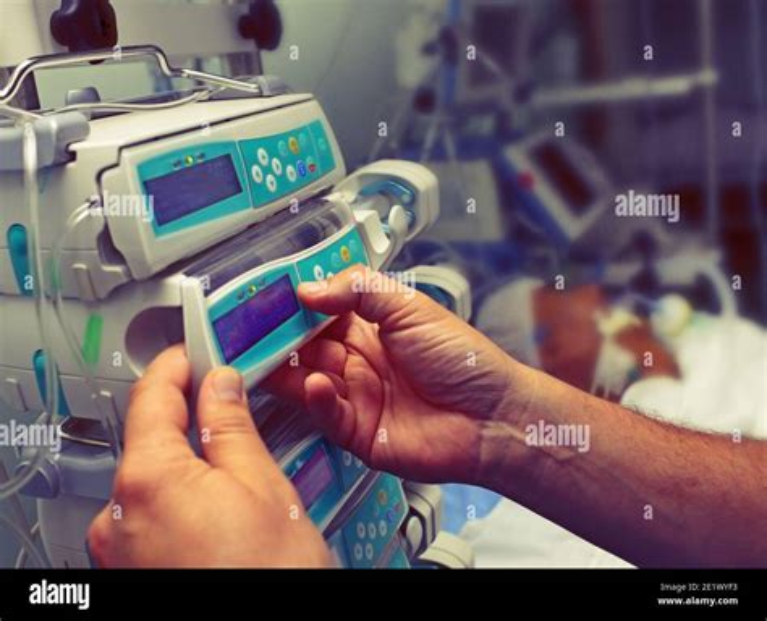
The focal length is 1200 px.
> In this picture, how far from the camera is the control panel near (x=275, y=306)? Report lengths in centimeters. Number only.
72.3
